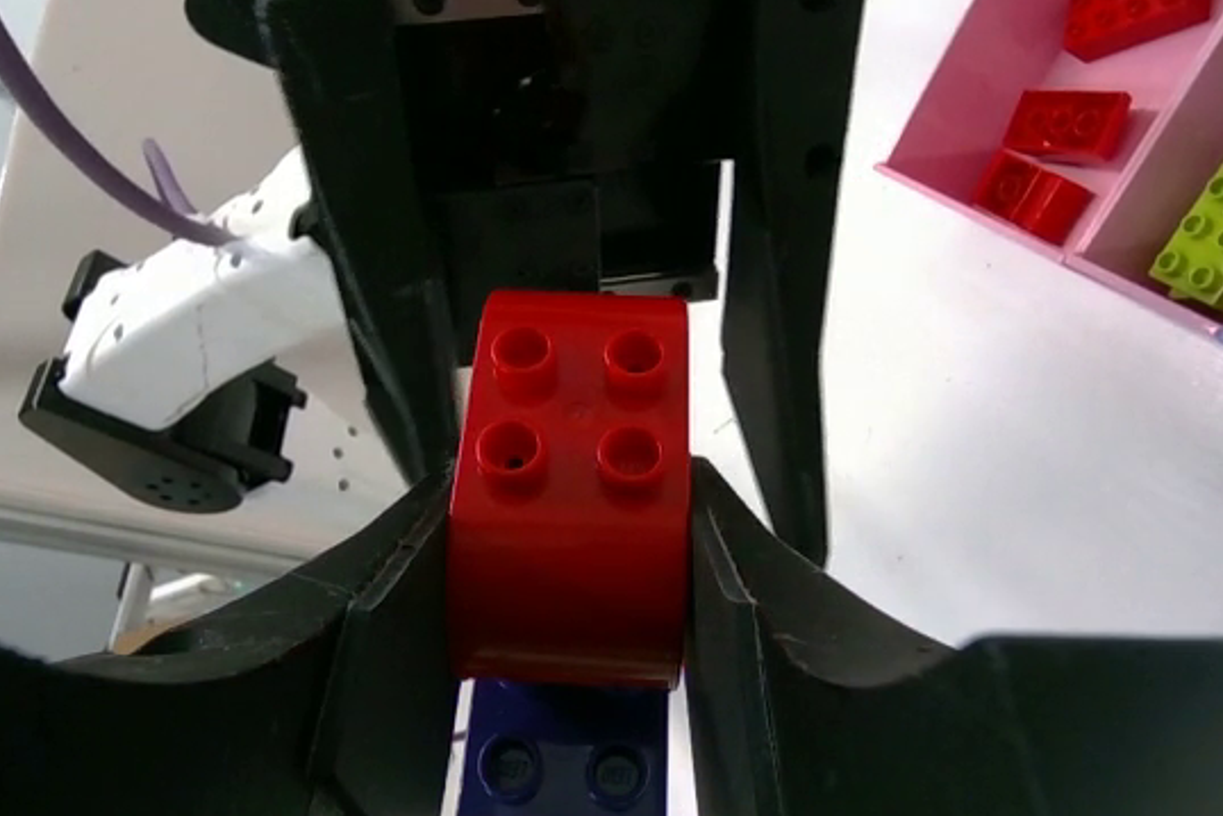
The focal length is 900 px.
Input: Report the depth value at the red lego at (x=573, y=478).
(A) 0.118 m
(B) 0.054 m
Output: A
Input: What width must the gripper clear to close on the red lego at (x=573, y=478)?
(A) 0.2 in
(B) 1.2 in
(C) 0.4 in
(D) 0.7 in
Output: B
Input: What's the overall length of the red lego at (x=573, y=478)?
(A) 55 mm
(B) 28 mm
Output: A
